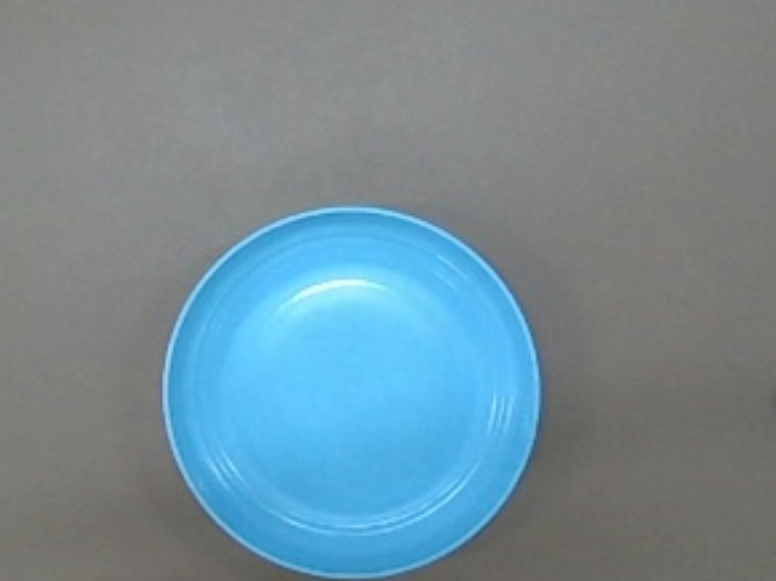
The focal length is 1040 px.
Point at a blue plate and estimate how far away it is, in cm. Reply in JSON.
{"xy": [350, 366], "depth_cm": 55.8}
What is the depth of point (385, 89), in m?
0.56
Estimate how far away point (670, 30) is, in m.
0.55
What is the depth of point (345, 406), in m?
0.56
